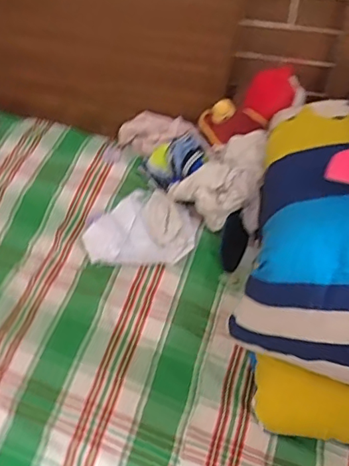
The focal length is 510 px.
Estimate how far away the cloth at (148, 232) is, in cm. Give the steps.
Edges: (83, 232), (198, 232)
Physical size ≈ 23.3 cm
Size in the image = 198 − 83 = 115 px
Distance from the camera = focal length × physical size ÷ size in the image = 510 × 23.3 ÷ 115 = 103.3 cm
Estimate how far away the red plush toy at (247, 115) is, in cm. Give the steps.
Edges: (206, 140), (295, 76)
Physical size ≈ 22.6 cm
Size in the image = √((295 − 206)² + (140 − 76)²) = 110 px
Distance from the camera = focal length × physical size ÷ size in the image = 510 × 22.6 ÷ 110 = 104.8 cm
